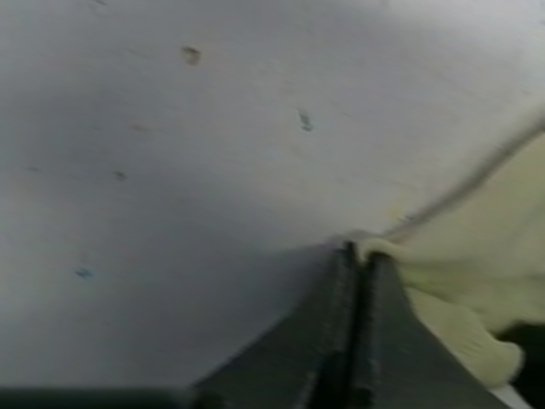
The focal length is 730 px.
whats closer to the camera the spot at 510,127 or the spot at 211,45 the spot at 211,45
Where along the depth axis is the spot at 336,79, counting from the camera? 5.5 inches
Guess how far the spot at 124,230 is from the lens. 5.1 inches
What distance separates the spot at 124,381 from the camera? 5.4 inches
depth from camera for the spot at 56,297 5.0 inches
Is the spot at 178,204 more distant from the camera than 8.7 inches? no
